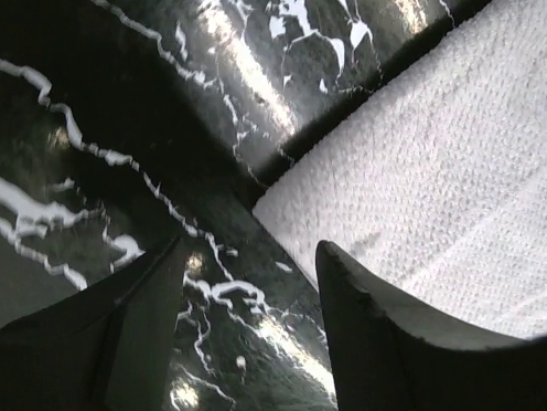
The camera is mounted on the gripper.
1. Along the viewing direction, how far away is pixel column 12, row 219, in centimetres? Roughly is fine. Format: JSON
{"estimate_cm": 16}
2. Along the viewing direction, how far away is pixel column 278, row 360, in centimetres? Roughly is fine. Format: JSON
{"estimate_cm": 23}
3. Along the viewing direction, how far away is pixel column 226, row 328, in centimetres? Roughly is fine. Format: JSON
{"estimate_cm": 21}
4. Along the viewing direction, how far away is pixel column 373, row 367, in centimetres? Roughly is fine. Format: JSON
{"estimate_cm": 8}
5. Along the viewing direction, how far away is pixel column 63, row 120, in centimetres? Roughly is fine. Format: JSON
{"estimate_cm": 15}
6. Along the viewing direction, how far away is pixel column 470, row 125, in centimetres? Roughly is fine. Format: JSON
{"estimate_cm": 20}
